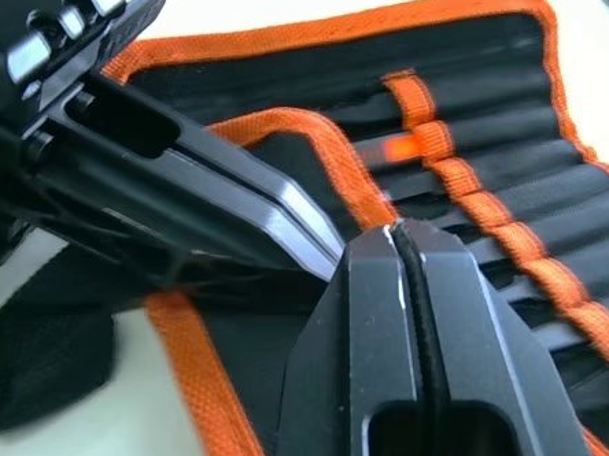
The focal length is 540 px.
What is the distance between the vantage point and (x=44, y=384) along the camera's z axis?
111 mm

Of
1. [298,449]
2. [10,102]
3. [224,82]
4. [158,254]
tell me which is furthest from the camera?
[224,82]

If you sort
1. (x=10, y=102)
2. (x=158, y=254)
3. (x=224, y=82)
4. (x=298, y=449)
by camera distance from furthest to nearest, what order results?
(x=224, y=82) > (x=158, y=254) > (x=10, y=102) > (x=298, y=449)

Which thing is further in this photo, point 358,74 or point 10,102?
point 358,74

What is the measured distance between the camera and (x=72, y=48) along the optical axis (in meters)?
0.101

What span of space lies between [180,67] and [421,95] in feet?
0.251

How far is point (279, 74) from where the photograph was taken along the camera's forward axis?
16.9cm

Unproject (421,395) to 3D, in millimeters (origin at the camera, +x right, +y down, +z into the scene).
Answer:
(13, 18, 59)

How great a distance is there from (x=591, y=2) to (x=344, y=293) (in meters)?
0.311

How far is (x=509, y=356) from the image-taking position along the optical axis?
0.198 ft

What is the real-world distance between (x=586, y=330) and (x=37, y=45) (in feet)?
0.427

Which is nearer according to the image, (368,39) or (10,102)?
(10,102)

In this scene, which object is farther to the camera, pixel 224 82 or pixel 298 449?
pixel 224 82

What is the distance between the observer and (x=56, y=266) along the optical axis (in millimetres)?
123

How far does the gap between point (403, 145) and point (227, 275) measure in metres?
0.075

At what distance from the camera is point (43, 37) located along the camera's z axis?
94mm

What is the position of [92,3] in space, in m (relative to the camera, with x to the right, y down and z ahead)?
(-0.040, -0.042, 0.102)

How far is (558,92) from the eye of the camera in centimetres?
18.7

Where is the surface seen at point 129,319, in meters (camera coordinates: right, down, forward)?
(-0.038, 0.020, 0.120)

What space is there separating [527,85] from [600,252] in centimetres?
7.1

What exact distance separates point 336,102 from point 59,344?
10.5cm

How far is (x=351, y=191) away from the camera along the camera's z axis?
14.4 cm

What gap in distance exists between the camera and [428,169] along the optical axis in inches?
6.37
